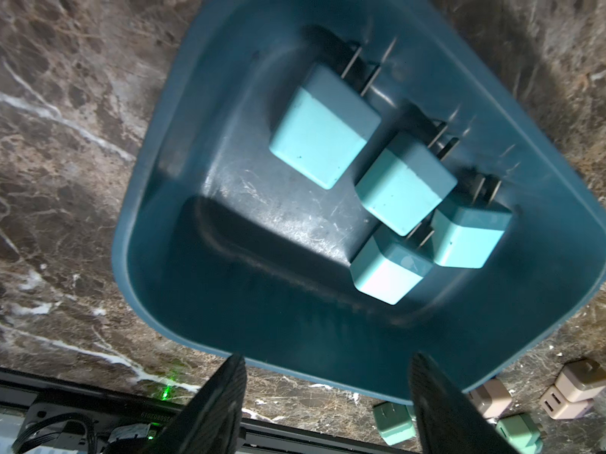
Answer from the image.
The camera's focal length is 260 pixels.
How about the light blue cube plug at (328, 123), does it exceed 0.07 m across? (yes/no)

no

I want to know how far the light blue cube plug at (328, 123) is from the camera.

0.121 m

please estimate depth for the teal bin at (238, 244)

0.175 m

